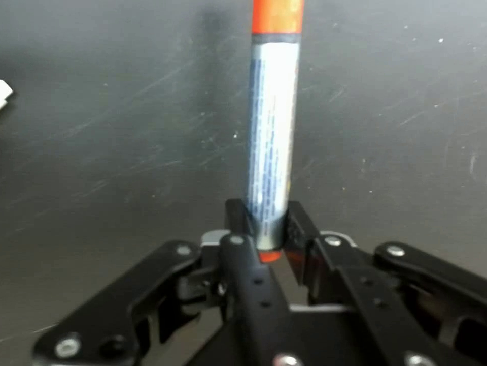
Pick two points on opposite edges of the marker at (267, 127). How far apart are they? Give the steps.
Real span ≈ 1.8 cm
Endpoints: (249, 126), (294, 129)
Span in pixels = √((294 − 249)² + (129 − 126)²) = 45 px
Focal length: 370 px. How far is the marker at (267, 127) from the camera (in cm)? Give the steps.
Depth = focal length × real span ÷ span in pixels = 370 × 1.8 ÷ 45 = 14.8 cm
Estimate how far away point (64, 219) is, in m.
0.228
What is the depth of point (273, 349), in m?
0.072
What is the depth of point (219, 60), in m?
0.198
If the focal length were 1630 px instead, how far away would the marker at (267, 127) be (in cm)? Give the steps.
Depth = focal length × real span ÷ span in pixels = 1630 × 1.8 ÷ 45 = 65.2 cm
